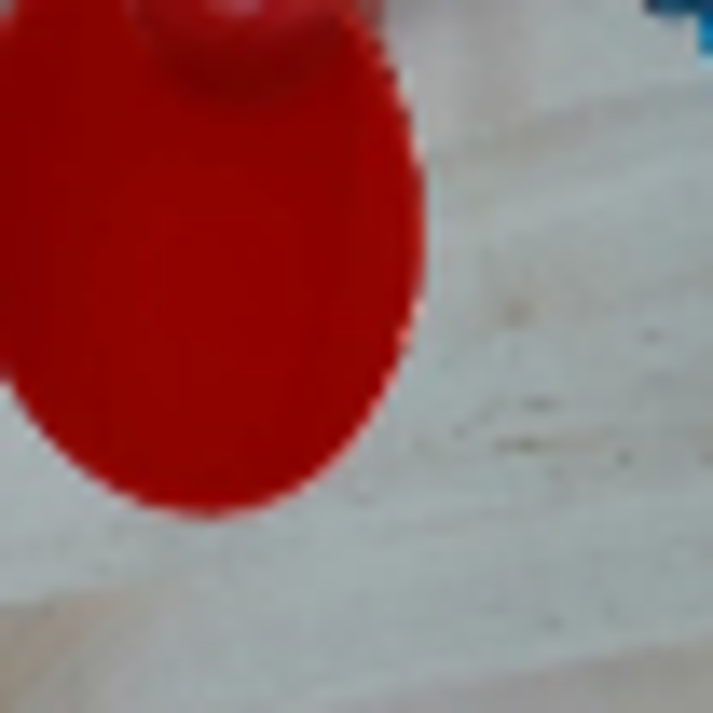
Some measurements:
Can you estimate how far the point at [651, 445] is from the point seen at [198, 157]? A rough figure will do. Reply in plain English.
Roughly 12 cm.

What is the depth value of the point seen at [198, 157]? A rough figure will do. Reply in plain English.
Maybe 34 cm.

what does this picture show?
it's a blurry close-up of a smooth red rounded shape on a pale, wood-like surface.

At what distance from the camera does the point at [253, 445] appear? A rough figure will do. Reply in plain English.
That's 28 cm.

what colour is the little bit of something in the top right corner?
it's blue, with some darker blue next to a brighter patch.

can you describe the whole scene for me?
a big red rounded shape fills the upper left, with a darker, slightly shiny red area at its top edge. the rest is mostly a pale greyish surface with faint streaks and small dark specks, like wood grain. a bit of something blue pokes in at the top right corner.

